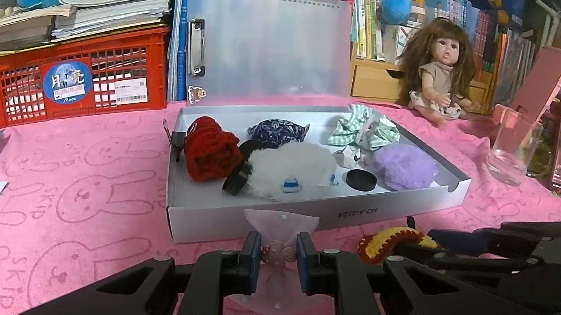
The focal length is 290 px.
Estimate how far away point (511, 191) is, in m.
0.33
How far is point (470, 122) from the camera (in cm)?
58.2
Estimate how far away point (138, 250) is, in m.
0.20
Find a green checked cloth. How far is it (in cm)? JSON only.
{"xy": [367, 128], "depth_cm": 36.3}
